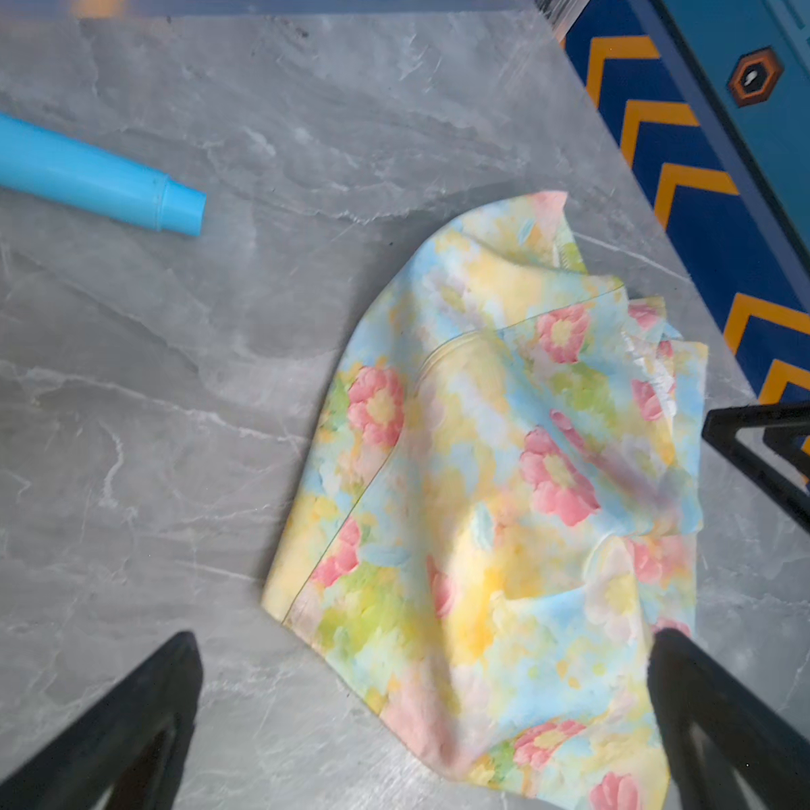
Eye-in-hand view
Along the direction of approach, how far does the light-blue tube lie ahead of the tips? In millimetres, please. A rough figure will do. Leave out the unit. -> 189
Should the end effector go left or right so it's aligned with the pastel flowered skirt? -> right
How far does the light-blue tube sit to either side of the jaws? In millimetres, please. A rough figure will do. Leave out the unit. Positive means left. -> +196
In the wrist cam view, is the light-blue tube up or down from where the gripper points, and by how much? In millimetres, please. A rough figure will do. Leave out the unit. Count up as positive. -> +88
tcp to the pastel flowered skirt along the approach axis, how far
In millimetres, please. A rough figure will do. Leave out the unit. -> 111
